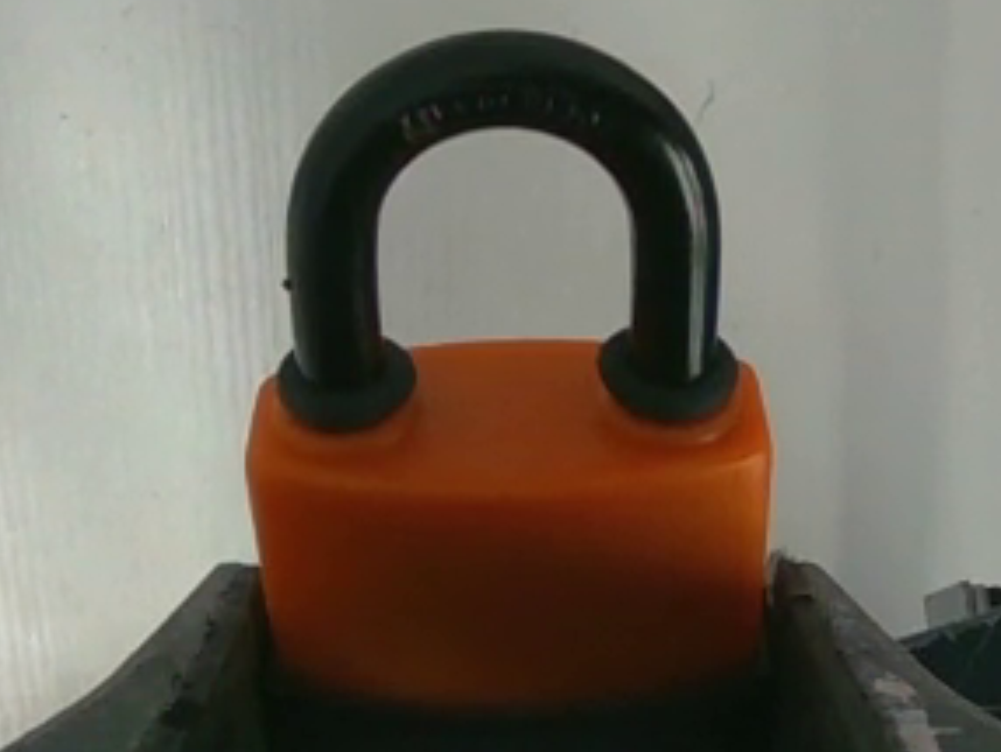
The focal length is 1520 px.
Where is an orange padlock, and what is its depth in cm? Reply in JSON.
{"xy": [509, 487], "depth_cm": 11.6}
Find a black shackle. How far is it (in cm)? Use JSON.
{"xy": [498, 78], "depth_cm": 10.2}
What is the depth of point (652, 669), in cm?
12.5
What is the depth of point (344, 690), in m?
0.13
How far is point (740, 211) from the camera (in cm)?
48.4
